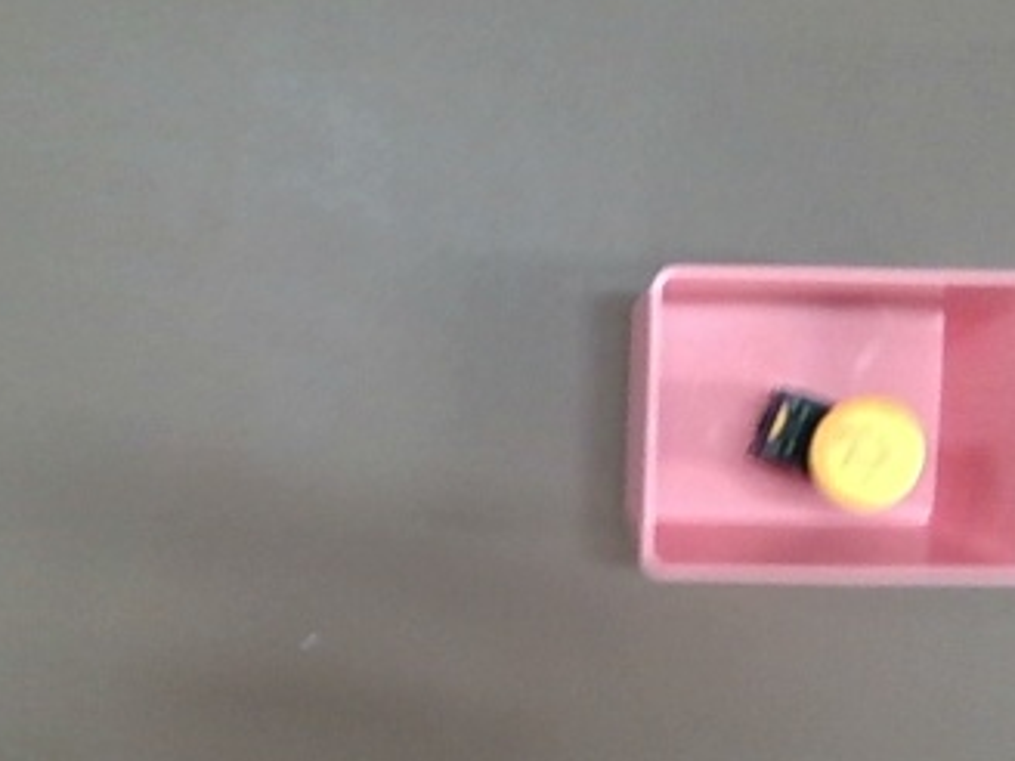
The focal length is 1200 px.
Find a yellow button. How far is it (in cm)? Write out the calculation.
Pixel: (868, 447)
Edge pixels: (809, 454), (926, 454)
Size in the image = 926 - 809 = 117 px
True size ≈ 4.0 cm
Depth = focal length · true size / size in the image = 1200 · 4.0 / 117 = 41.0 cm
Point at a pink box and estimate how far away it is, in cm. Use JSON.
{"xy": [957, 344], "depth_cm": 47.5}
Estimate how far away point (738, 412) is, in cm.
48.4
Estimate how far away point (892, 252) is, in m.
0.480
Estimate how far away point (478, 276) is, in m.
0.480
